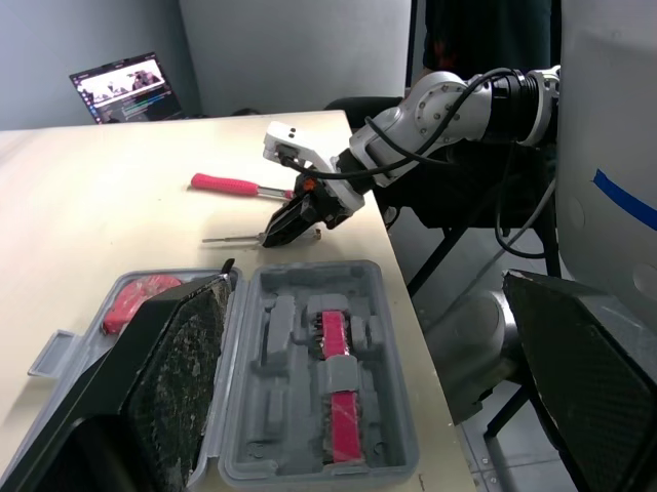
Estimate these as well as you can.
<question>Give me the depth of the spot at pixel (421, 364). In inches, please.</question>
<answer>11.7 in</answer>
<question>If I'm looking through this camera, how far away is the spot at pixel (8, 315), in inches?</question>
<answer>13.9 in</answer>
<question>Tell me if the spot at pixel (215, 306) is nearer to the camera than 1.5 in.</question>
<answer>no</answer>
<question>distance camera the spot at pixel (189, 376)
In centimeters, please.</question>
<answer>7.5 cm</answer>
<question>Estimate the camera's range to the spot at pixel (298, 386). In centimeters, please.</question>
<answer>27.8 cm</answer>
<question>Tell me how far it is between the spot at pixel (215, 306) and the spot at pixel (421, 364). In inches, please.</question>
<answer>9.3 in</answer>
